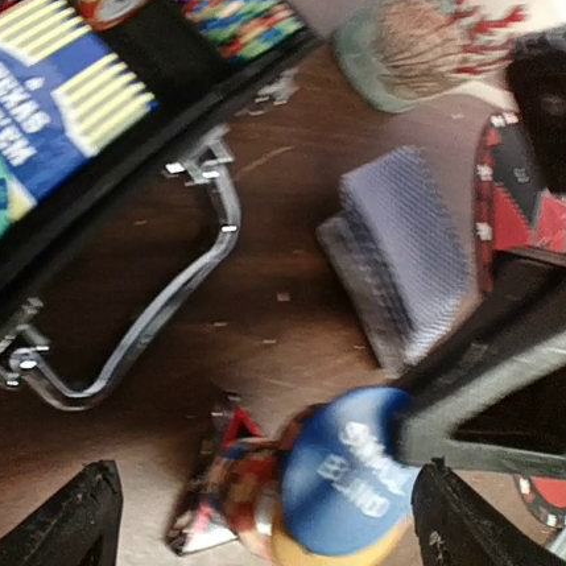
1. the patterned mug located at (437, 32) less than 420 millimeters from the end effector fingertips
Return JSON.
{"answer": true}
